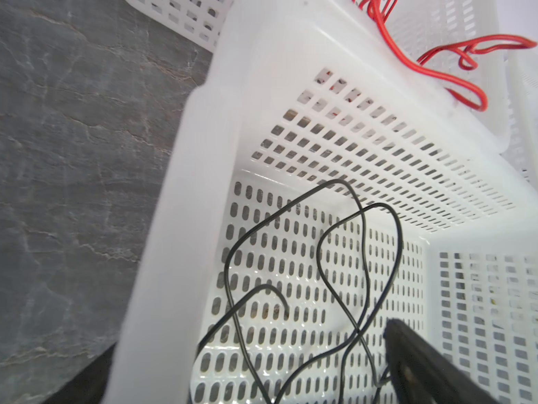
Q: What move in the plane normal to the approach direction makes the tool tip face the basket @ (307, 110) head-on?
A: Move the gripper 2.4 cm to the right and 7.4 cm up.
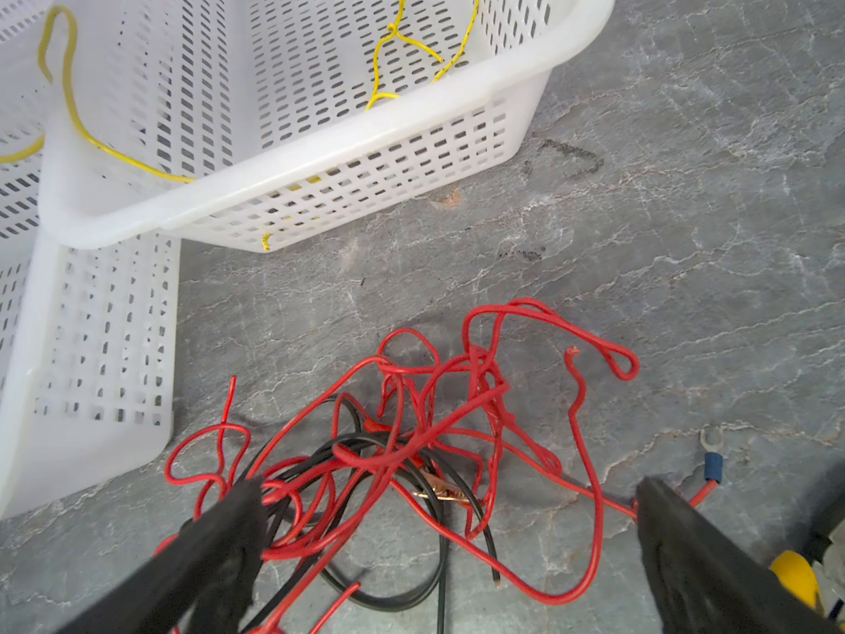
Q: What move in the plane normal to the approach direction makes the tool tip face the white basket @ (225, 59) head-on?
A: Move the gripper 18.1 cm to the left and 10.2 cm up.
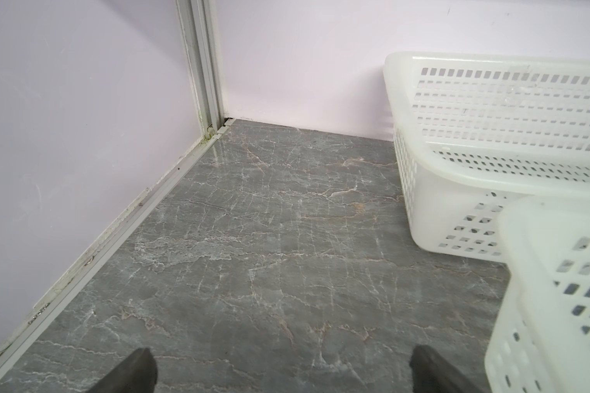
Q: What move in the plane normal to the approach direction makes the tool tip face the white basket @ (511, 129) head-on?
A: Move the gripper 31.5 cm to the right and 2.8 cm up.
